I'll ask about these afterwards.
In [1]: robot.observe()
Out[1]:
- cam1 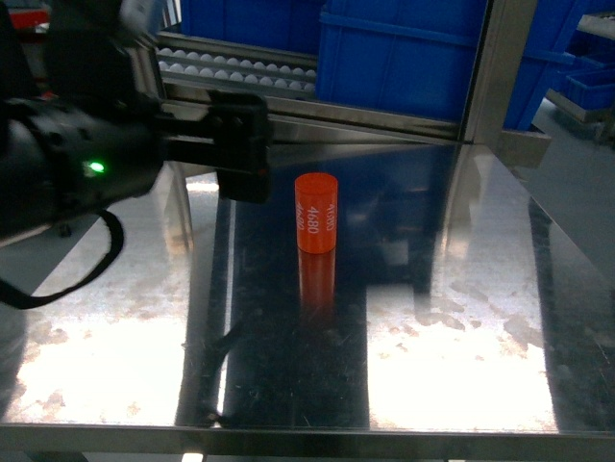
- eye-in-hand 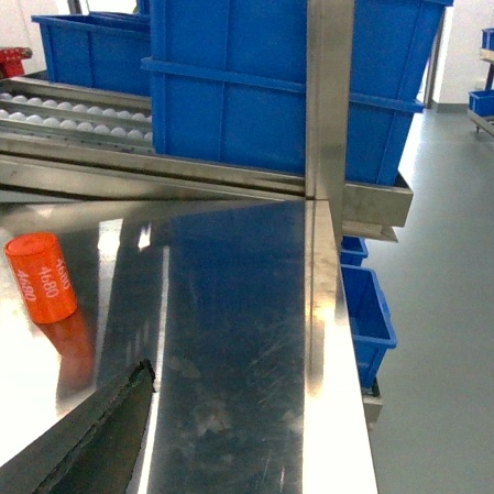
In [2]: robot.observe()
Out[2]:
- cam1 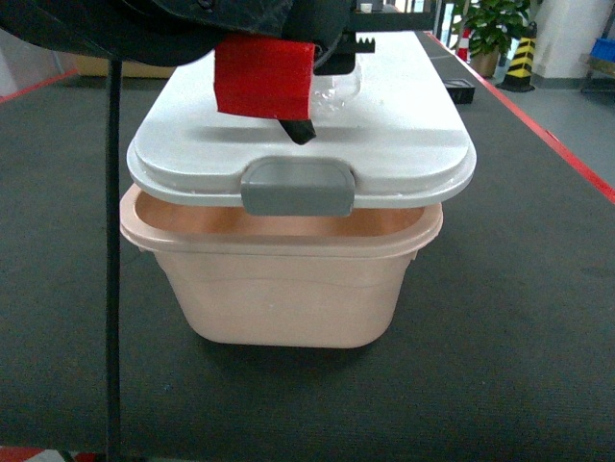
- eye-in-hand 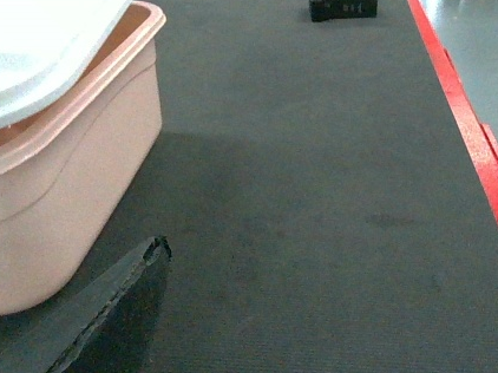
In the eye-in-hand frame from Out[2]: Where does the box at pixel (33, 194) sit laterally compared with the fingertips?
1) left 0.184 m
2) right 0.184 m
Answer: 1
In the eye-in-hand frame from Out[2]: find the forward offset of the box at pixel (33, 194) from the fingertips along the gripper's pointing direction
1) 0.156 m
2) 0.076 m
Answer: 1
